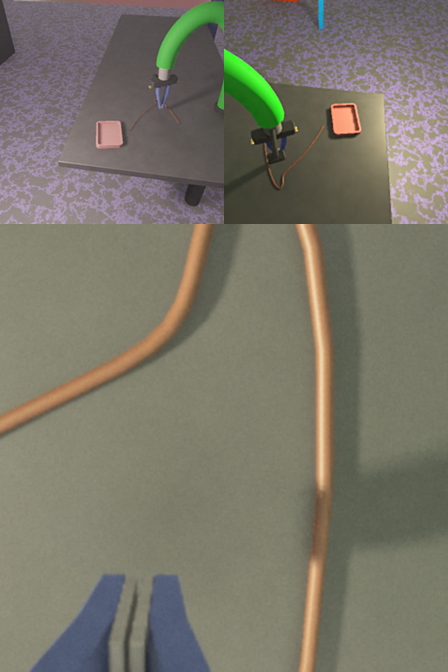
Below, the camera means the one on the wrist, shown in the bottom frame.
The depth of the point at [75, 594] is 13.3 cm.
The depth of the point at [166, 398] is 12.3 cm.
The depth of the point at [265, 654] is 14.3 cm.
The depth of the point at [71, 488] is 12.6 cm.
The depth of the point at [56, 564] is 13.1 cm.
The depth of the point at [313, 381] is 12.5 cm.
